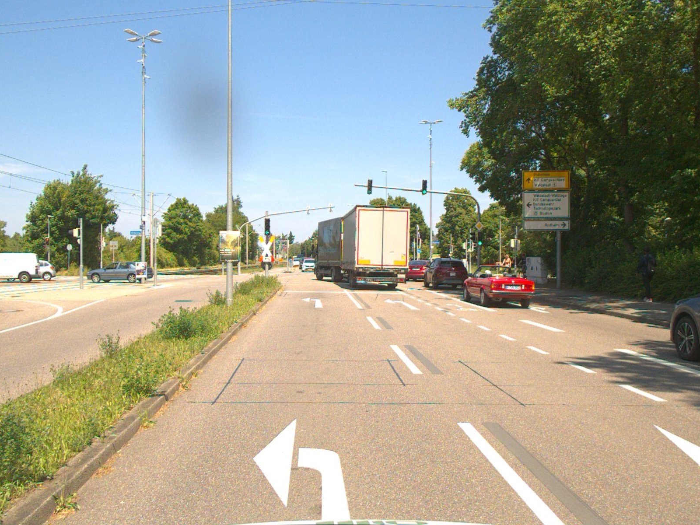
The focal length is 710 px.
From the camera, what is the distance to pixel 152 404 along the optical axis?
6.70m

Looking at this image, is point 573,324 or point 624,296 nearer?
point 573,324

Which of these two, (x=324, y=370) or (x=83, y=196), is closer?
(x=324, y=370)

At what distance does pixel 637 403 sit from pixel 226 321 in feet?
29.8

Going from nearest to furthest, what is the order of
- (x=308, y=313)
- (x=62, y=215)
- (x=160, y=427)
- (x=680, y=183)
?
(x=160, y=427) < (x=308, y=313) < (x=680, y=183) < (x=62, y=215)

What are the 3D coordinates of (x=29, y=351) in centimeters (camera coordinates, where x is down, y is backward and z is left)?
(142, -1175, 538)

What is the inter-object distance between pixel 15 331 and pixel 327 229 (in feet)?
102

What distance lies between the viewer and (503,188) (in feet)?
135

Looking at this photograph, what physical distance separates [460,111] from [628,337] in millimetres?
18885

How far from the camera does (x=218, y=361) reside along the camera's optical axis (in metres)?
10.4

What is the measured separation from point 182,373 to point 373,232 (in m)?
24.6

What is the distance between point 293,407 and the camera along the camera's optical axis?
23.7 ft

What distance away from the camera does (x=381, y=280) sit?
108 feet

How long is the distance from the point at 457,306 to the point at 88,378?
1676cm

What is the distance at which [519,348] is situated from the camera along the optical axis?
491 inches

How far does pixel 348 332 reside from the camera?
1472cm

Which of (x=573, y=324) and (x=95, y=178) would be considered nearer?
(x=573, y=324)

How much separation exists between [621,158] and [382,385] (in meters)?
25.7

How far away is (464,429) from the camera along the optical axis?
637 centimetres

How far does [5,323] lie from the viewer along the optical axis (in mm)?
16671

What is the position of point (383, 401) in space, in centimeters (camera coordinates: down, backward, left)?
(146, -779, -37)

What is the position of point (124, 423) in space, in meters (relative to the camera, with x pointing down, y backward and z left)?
(1.32, -6.06, 1.95)

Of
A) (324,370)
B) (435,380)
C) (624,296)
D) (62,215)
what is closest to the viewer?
(435,380)
